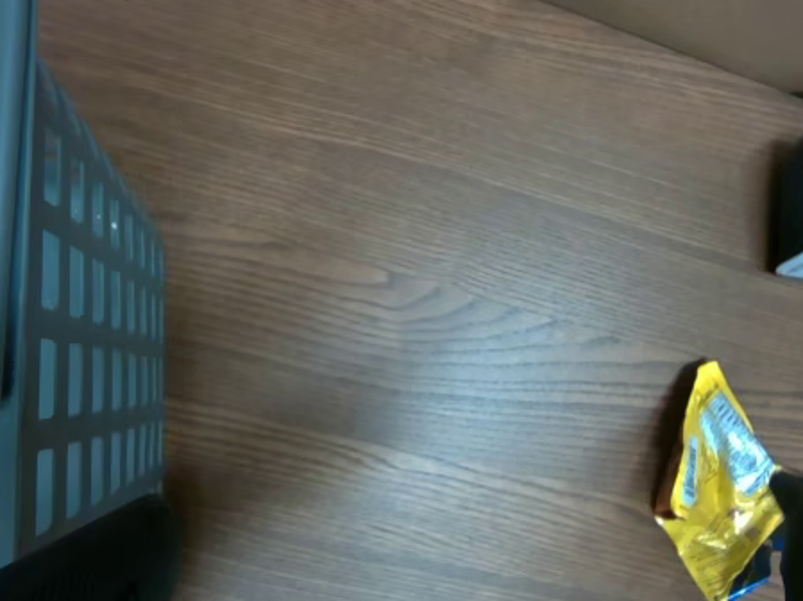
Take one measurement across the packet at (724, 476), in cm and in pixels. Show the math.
True size ≈ 9.7 cm
Endpoints: (655, 518), (765, 452)
Size in the image = √((765 - 655)² + (518 - 452)²) = 128 px
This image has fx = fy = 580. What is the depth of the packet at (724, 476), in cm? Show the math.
Depth = focal length × true size / size in the image = 580 × 9.7 / 128 = 44.0 cm
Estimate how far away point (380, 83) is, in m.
0.444
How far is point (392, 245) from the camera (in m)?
0.432
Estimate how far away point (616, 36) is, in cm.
48.8
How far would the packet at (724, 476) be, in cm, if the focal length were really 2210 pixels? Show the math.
Depth = focal length × true size / size in the image = 2210 × 9.7 / 128 = 167.5 cm
